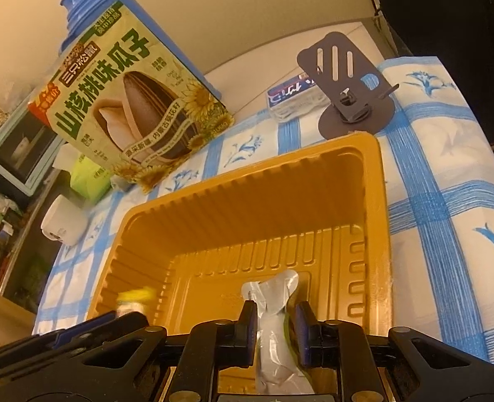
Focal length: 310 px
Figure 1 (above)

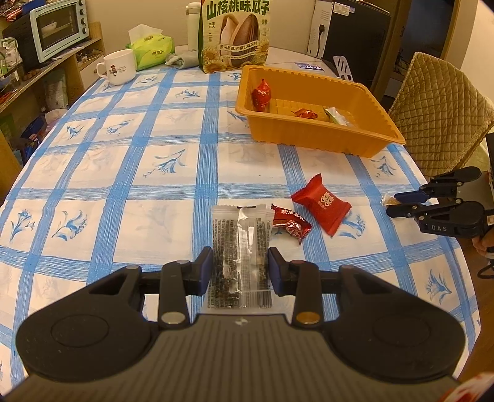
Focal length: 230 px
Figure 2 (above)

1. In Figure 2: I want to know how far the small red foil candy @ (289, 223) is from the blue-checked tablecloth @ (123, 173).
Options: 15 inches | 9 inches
9 inches
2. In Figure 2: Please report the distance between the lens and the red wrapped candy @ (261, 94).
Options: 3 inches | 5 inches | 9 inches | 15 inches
15 inches
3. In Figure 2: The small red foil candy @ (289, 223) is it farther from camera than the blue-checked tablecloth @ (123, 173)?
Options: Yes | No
No
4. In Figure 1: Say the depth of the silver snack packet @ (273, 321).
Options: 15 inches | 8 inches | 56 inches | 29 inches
8 inches
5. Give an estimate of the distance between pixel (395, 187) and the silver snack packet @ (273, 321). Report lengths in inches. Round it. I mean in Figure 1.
6 inches.
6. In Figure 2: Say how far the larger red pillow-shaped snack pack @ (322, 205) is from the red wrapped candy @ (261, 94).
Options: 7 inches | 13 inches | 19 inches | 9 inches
9 inches
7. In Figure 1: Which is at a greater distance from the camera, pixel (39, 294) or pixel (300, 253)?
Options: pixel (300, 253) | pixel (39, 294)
pixel (39, 294)
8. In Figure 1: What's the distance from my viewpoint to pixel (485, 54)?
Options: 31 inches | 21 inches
21 inches
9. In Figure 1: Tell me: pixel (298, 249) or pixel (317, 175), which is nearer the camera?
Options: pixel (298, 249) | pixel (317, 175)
pixel (317, 175)
